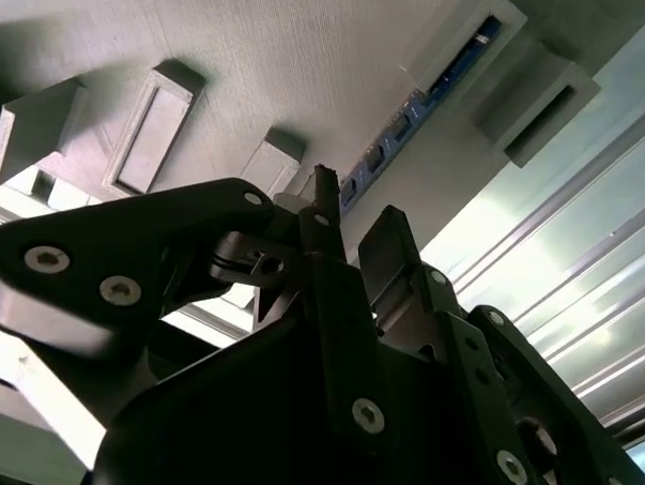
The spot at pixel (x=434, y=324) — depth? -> 10.0 centimetres.
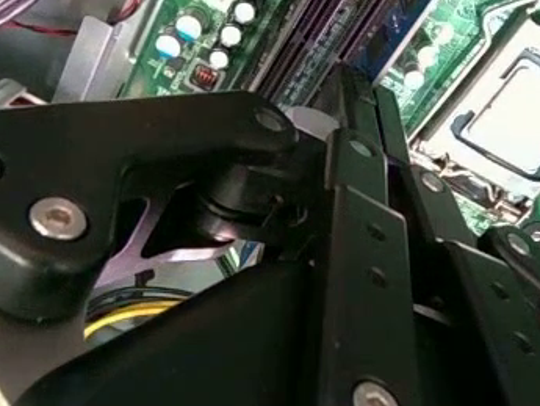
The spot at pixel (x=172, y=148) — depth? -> 9.8 centimetres.
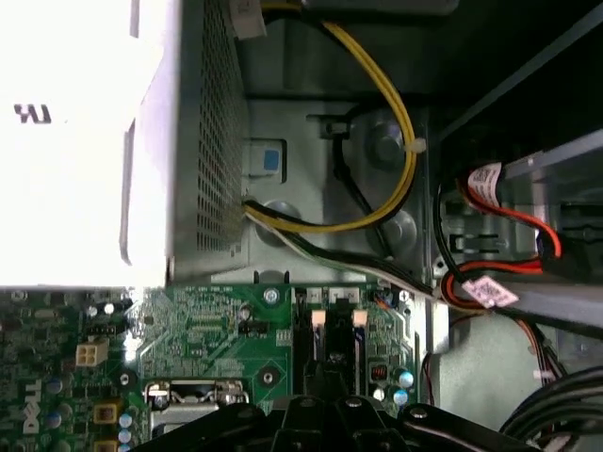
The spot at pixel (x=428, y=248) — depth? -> 21.7 centimetres.
